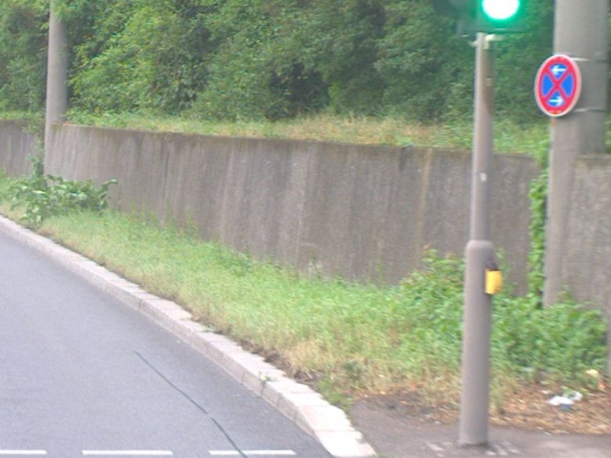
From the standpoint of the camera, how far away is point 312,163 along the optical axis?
2789 centimetres

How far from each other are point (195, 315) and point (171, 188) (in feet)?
42.2

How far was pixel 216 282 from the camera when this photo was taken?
24.5 metres

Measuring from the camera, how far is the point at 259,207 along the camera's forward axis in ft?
98.5

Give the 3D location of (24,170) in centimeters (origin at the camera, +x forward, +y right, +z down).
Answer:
(4869, -513, -107)

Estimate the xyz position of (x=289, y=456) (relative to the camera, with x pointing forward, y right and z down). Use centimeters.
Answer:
(1463, -9, 124)

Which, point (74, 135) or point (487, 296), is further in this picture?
point (74, 135)

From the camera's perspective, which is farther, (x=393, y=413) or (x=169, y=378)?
(x=169, y=378)

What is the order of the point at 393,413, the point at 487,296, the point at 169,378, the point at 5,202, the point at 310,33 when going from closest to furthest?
the point at 393,413 → the point at 487,296 → the point at 169,378 → the point at 310,33 → the point at 5,202

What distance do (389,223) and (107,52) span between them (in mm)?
24479

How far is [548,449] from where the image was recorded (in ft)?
49.3

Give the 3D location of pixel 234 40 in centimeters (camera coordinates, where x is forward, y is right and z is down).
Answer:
(3802, -101, -267)

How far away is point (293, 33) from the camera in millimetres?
28889

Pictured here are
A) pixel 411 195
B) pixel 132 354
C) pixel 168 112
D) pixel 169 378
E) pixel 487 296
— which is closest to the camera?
pixel 487 296

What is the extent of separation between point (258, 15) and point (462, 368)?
725 inches

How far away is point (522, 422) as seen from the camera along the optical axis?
15.8m

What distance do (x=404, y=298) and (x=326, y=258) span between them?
6.14 metres

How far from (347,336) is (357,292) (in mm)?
3359

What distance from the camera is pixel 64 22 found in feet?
164

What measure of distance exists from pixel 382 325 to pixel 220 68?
20.0 m

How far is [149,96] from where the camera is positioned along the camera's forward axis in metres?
44.9

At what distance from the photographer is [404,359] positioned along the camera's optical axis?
1764 centimetres

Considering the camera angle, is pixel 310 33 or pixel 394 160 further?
pixel 310 33
